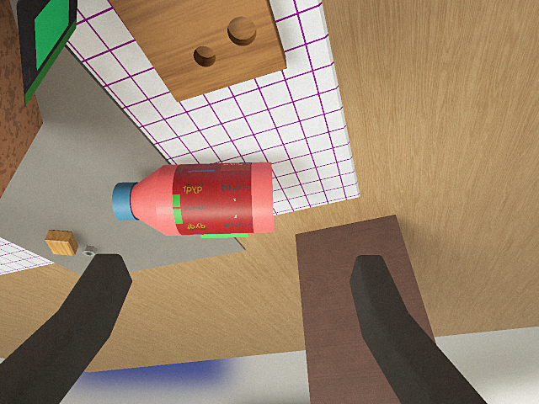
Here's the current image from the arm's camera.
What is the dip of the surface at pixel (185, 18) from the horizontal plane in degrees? 0°
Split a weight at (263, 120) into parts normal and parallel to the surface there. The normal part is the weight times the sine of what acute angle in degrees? 90°
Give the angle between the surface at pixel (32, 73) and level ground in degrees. 90°
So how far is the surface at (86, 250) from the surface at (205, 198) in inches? 9 inches
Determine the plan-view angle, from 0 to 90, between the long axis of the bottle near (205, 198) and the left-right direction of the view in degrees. 0°
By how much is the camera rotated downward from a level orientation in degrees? 36°
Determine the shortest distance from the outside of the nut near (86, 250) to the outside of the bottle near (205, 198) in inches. 5 inches
